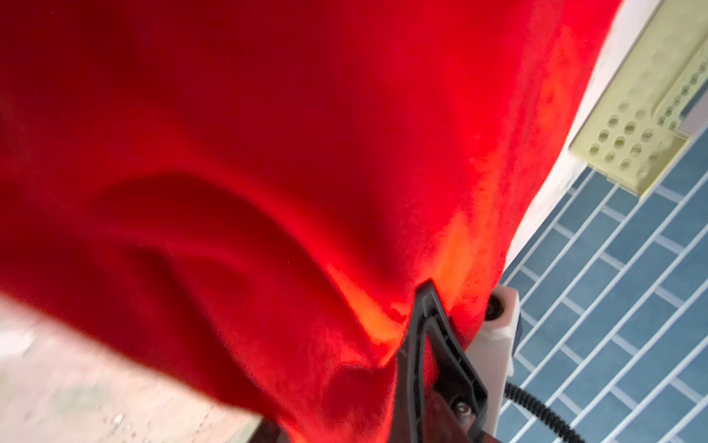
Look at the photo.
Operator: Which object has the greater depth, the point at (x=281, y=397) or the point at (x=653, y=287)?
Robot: The point at (x=653, y=287).
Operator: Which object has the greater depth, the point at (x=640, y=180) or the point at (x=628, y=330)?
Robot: The point at (x=628, y=330).
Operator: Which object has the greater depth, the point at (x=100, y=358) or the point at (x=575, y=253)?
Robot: The point at (x=575, y=253).
